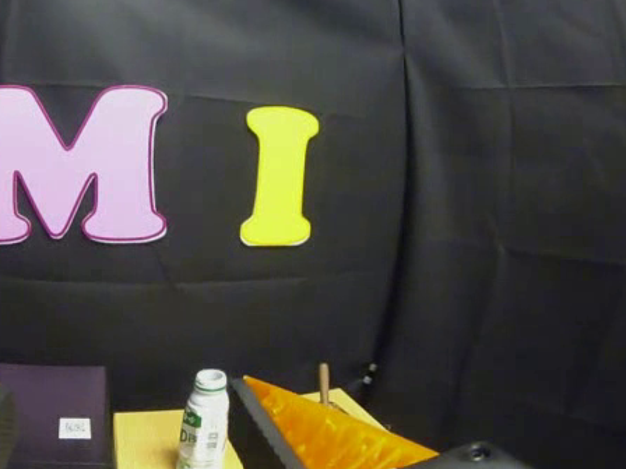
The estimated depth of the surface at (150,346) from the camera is 81 centimetres.
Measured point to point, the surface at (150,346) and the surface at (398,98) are 89 centimetres apart.
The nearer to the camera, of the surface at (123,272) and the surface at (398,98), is the surface at (123,272).
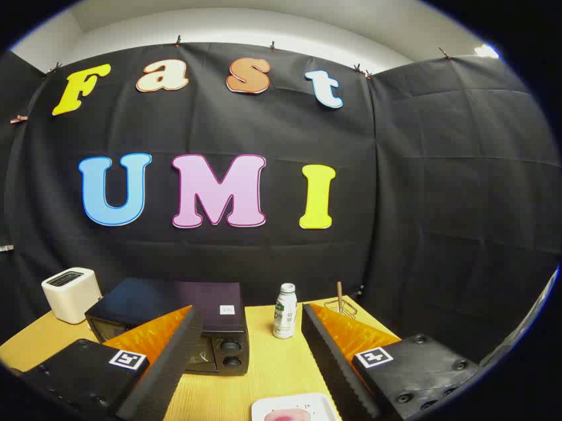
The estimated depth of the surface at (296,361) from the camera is 41 centimetres.
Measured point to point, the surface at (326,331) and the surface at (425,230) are 98 centimetres apart.
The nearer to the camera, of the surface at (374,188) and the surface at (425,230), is the surface at (425,230).
